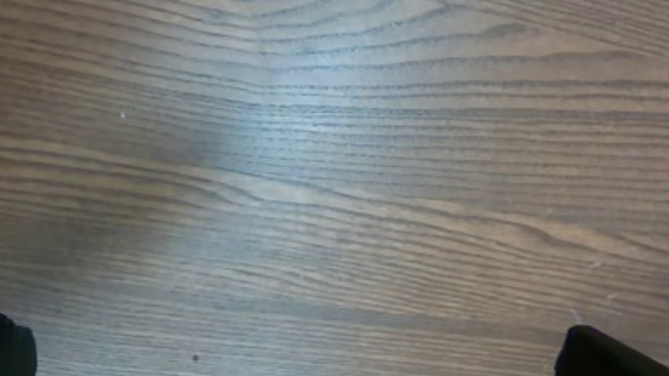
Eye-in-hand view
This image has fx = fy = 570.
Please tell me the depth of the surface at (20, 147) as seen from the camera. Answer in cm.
28.4 cm
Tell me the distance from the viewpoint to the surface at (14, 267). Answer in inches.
11.5 in
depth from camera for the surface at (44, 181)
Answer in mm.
290 mm
